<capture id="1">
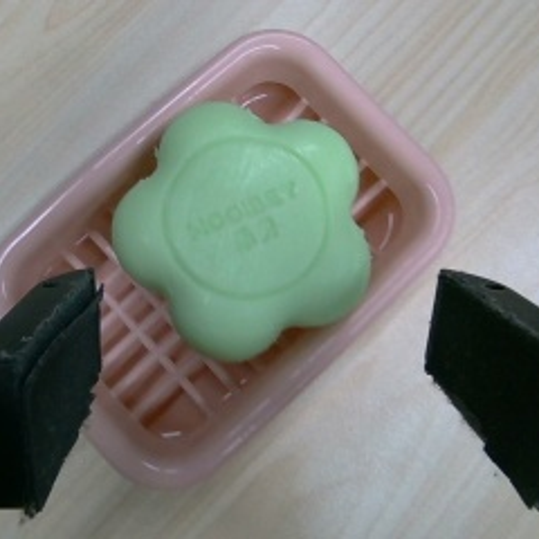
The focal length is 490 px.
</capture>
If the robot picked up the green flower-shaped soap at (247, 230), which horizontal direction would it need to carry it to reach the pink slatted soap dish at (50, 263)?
left
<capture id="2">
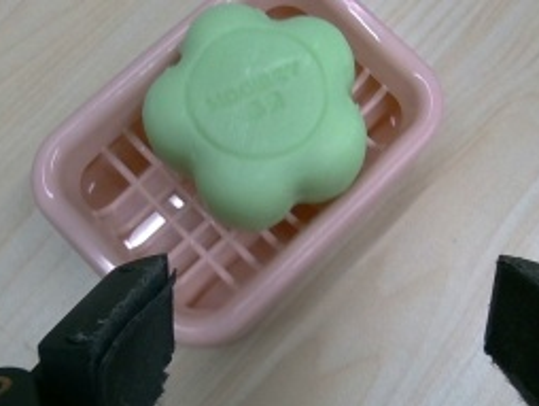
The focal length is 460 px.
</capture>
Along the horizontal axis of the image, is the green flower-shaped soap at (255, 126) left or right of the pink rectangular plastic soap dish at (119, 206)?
right
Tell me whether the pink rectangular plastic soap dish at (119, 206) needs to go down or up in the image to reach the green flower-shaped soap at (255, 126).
up
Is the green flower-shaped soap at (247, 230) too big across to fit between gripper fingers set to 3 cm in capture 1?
yes
